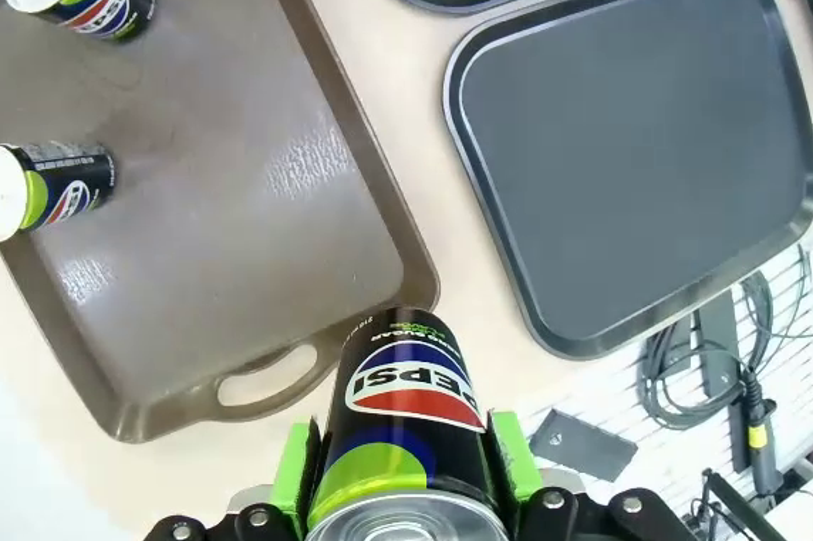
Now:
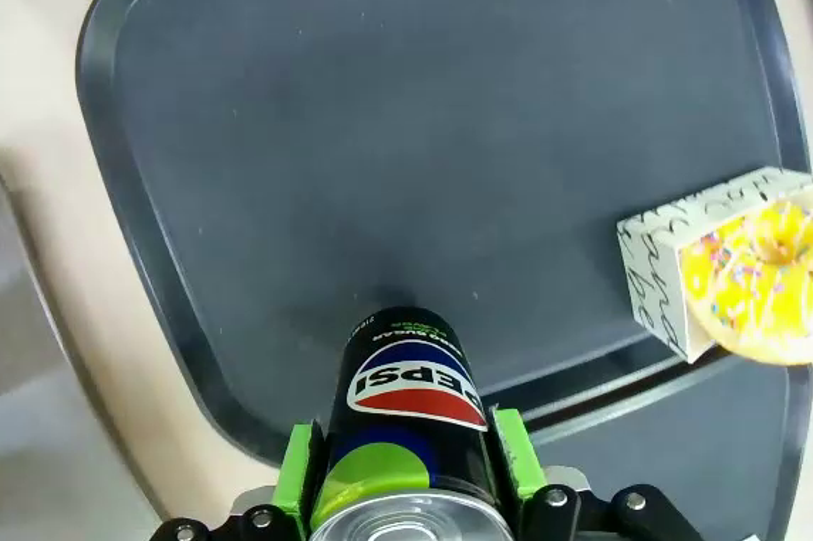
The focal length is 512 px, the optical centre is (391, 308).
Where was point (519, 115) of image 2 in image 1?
out of view
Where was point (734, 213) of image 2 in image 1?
out of view
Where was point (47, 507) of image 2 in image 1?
[196, 133]
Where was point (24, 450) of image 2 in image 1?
[186, 69]
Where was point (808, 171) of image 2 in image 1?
out of view
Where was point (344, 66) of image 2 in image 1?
out of view
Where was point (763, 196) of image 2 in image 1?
out of view
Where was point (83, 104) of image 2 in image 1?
out of view
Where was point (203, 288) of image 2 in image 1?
out of view
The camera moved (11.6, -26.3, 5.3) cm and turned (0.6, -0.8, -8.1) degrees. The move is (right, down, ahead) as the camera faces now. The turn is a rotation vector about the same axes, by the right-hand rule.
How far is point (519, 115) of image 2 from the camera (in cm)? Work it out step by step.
In image 1: out of view, so can't triangulate
Depth by eye ≈ 20.7 cm
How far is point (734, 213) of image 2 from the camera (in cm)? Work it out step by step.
In image 1: out of view, so can't triangulate
Depth by eye ≈ 18.7 cm
